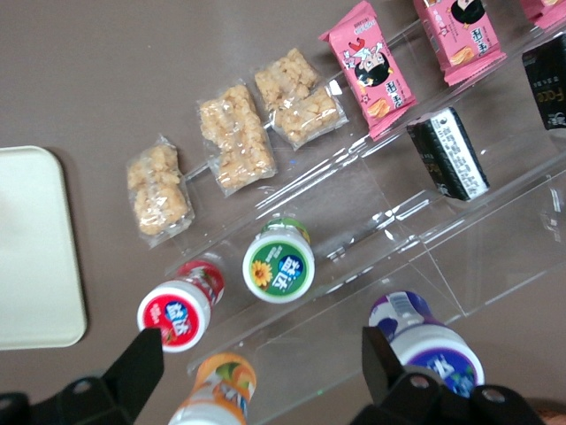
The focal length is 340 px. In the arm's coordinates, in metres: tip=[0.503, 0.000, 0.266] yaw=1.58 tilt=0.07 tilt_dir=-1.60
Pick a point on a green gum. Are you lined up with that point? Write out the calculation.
Green gum: pixel (279, 266)
Where the gripper would land: (284, 266)
Gap right in the image ≈ -0.003 m
Gap up in the image ≈ 0.001 m
Image right, in the arm's axes = (cos(yaw), sin(yaw)) = (cos(1.58), sin(1.58)) = (-0.009, 1.000)
Image up, in the arm's axes = (-sin(yaw), cos(yaw)) = (-1.000, -0.009)
Move = gap right × image right + gap up × image up = -0.003 × (-0.009, 1.000) + 0.001 × (-1.000, -0.009) = (-0.001, -0.003) m
New position = tip + move = (0.503, 0.000) + (-0.001, -0.003) = (0.502, -0.003) m
Distance to move = √((-0.001)² + (-0.003)²) = 0.003 m
Lined up (within 0.02 m)? 0.003 < 0.02, so yes
